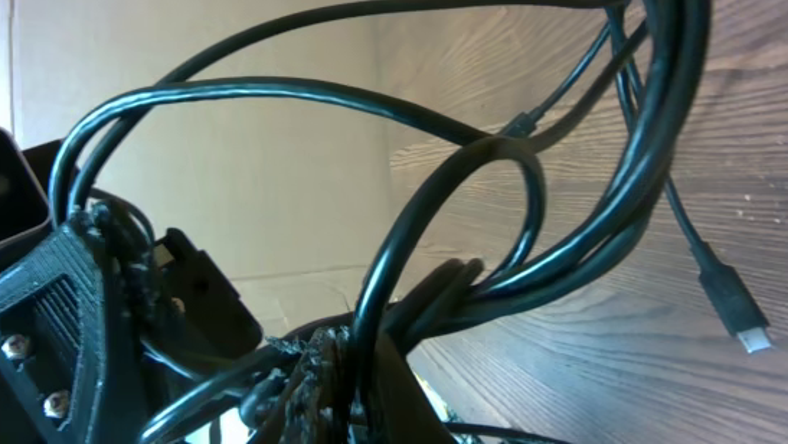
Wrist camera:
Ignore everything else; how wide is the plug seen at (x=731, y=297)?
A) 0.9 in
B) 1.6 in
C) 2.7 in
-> A) 0.9 in
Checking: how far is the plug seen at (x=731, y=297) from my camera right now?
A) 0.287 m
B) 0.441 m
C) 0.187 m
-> A) 0.287 m
